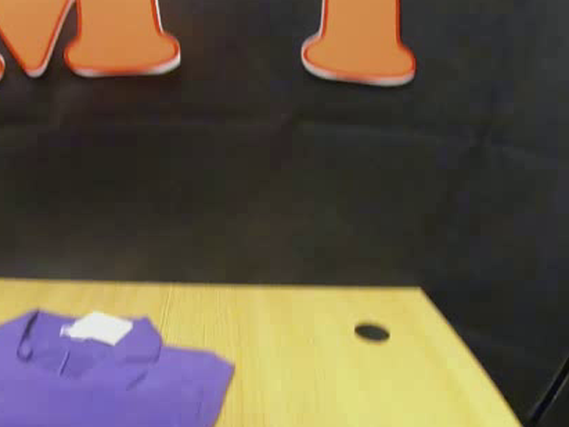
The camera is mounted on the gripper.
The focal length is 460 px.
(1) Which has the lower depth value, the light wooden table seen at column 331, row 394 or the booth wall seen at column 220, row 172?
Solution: light wooden table
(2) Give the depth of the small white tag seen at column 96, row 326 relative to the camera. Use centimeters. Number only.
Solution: 53.8
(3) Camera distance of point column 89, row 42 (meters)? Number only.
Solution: 0.479
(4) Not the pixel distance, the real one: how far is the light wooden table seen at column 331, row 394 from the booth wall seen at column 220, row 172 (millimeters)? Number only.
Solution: 353
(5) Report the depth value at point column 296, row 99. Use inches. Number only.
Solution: 22.3
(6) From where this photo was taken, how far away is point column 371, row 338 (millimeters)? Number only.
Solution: 617
